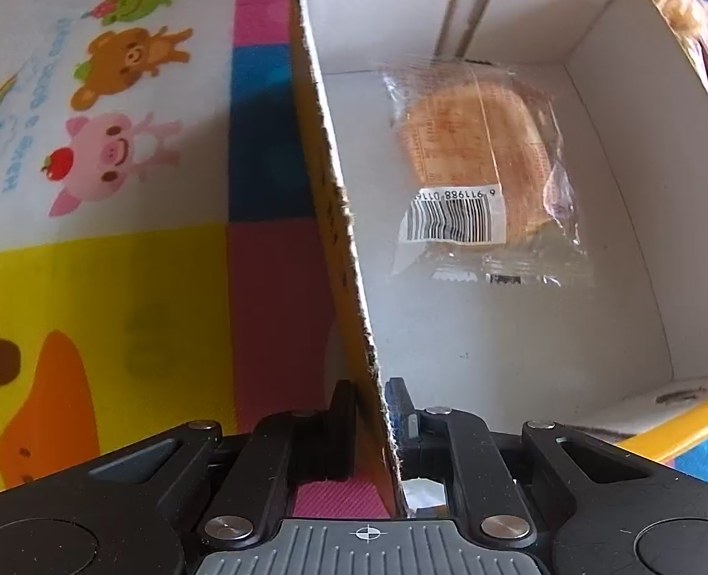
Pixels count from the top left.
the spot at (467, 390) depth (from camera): 17cm
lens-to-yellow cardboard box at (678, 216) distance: 16cm
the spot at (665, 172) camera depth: 16cm
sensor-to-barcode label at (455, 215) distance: 17cm
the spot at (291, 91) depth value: 20cm
